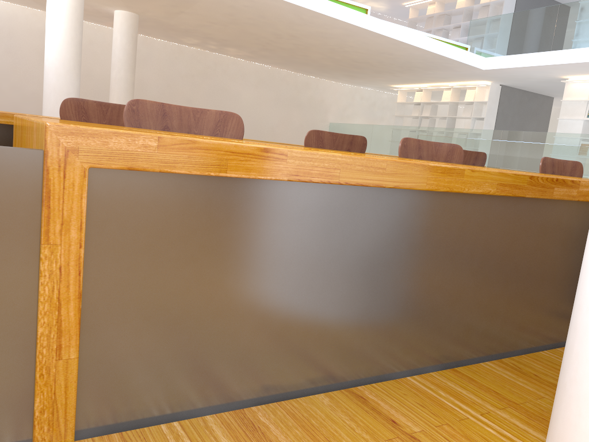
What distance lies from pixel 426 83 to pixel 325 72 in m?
2.43

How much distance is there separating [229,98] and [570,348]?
39.5ft

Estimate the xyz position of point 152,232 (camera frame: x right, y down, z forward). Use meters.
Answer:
(-0.19, 0.02, 0.69)

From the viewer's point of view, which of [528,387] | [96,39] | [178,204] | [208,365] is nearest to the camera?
[178,204]

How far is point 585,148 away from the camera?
3.20m

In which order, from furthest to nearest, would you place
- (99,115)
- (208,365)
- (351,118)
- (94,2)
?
(351,118) > (94,2) > (99,115) > (208,365)

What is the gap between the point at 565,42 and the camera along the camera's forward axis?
820 cm

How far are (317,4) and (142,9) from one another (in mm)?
3205

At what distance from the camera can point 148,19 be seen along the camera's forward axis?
9500 mm

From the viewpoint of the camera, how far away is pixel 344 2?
8.17 metres

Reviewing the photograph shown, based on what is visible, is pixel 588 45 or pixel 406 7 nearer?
pixel 588 45

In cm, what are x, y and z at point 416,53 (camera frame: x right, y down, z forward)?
(219, -299, 914)

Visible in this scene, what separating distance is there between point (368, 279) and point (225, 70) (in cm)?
1181

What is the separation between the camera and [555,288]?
1210mm

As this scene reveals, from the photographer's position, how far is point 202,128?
163cm

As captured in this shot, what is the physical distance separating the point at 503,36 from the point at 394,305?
31.6 ft

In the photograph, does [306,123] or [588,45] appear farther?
[306,123]

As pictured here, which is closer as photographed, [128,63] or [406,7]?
[128,63]

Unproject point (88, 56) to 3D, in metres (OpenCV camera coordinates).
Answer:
(-4.22, -3.37, 10.46)

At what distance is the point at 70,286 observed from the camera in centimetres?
64

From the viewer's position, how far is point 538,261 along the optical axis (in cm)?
116

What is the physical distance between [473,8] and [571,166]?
32.2ft

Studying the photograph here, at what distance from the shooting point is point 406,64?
10062mm
